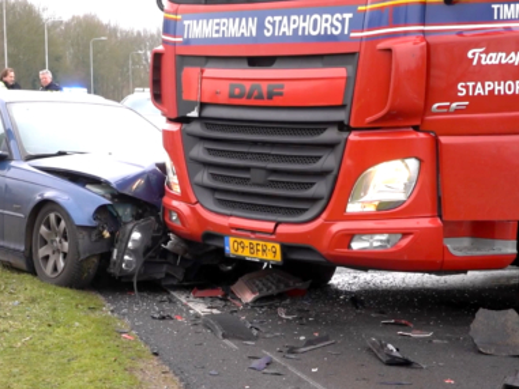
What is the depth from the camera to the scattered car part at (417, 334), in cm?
626.2
